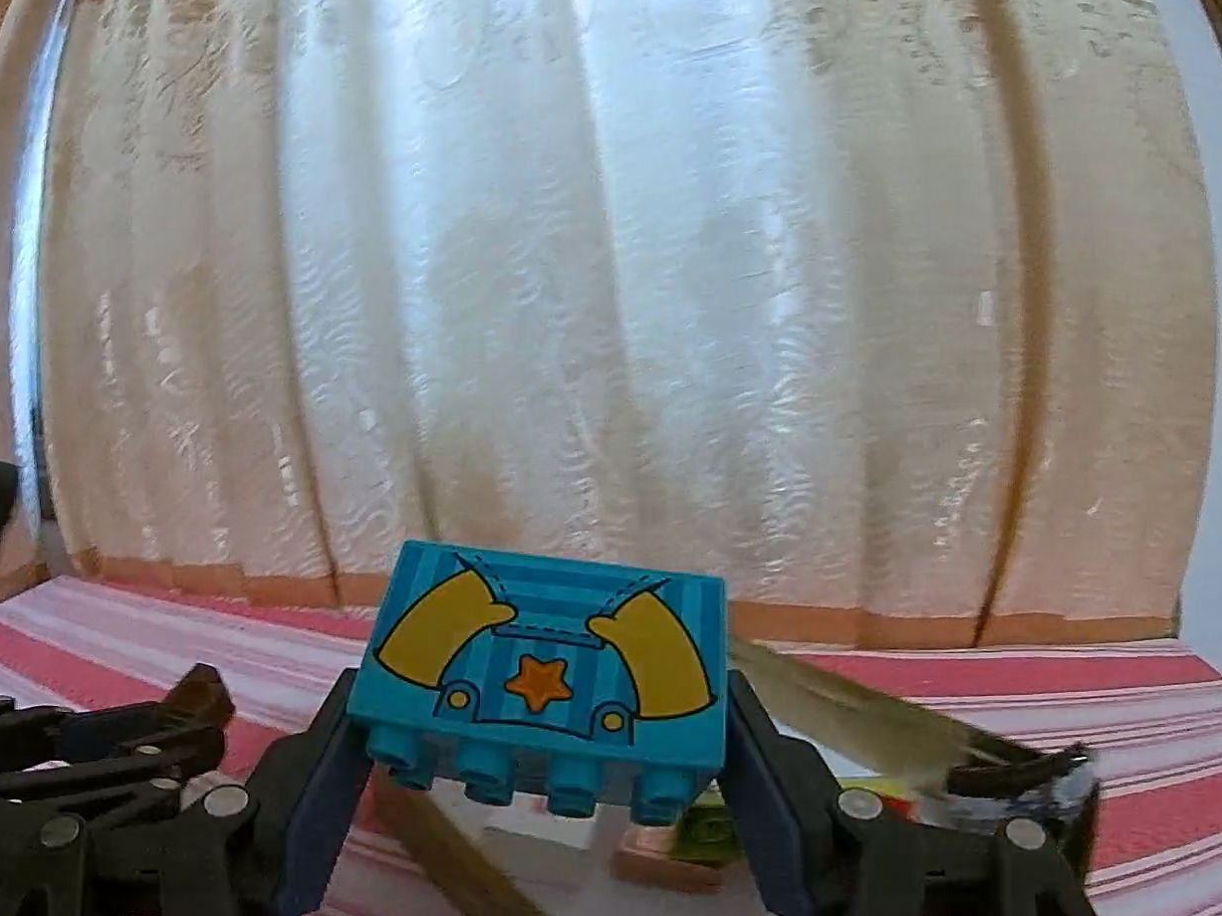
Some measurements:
Please tell me the depth of the blue toy brick near (568, 681) as seen from the camera. 0.099 metres
I'm about to grab the blue toy brick near (568, 681). How wide is it? 0.043 metres
